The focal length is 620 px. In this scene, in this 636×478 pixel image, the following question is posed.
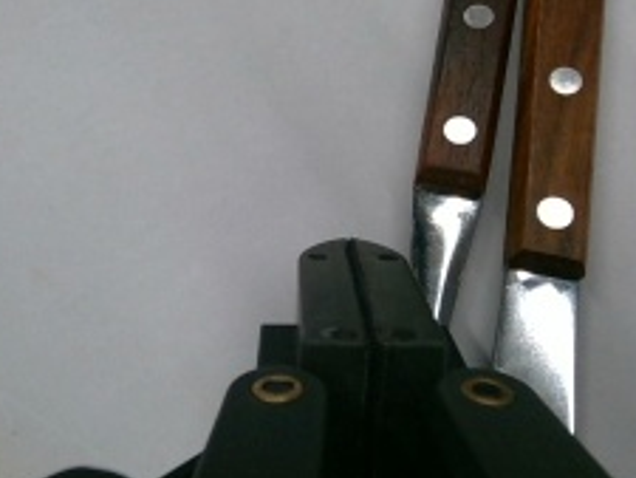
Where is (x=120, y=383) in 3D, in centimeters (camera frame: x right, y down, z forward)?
(-3.6, 2.6, 10.9)

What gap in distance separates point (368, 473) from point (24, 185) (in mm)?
95

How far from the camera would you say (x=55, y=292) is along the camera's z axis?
0.385ft

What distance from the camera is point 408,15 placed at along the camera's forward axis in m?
0.136

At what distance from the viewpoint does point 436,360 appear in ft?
0.242

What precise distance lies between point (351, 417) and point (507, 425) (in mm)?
19

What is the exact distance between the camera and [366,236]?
0.385ft

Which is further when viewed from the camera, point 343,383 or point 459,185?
point 459,185

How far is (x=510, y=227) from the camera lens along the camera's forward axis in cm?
11.1

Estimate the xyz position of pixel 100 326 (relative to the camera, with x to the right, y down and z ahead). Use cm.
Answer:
(-4.1, 1.7, 11.4)

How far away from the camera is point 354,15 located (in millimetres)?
138

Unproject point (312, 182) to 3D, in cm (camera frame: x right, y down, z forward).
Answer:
(-0.1, -1.1, 12.3)

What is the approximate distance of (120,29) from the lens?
142 mm

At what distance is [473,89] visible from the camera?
0.117 meters

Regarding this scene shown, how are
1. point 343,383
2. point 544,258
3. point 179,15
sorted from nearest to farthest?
point 343,383, point 544,258, point 179,15

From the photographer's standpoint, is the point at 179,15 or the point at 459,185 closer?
the point at 459,185

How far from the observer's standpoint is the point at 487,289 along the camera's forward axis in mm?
111

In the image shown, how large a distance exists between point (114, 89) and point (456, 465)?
0.110 m

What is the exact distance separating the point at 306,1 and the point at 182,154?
4.6cm

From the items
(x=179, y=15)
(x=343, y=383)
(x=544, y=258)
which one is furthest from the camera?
(x=179, y=15)

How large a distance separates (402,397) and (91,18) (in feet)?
0.390

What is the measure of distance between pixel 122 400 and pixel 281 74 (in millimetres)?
74

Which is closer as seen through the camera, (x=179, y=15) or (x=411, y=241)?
(x=411, y=241)
